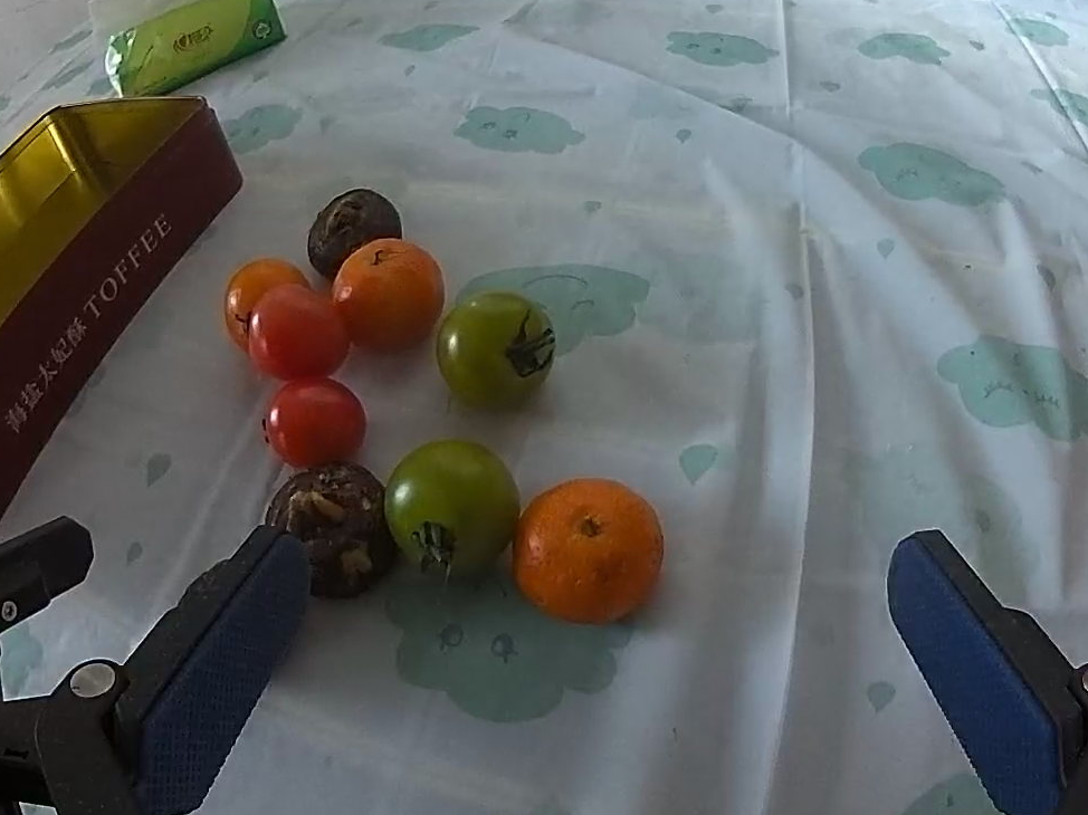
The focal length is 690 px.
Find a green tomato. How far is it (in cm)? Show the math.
Pixel: (454, 495)
Edge pixels: (402, 459), (501, 552)
Apparent size = √((501 − 402)² + (552 − 459)²) = 136 px
True size ≈ 3.5 cm
Distance from the camera = focal length × true size ÷ apparent size = 690 × 3.5 ÷ 136 = 17.8 cm
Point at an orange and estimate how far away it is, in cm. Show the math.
Pixel: (590, 535)
Edge pixels: (513, 550), (662, 550)
Apparent size = 662 − 513 = 149 px
True size ≈ 3.7 cm
Distance from the camera = focal length × true size ÷ apparent size = 690 × 3.7 ÷ 149 = 17.1 cm
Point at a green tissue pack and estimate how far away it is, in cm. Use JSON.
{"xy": [187, 16], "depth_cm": 39.1}
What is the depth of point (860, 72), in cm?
35.6
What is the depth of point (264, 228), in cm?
29.6
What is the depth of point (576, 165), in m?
0.30
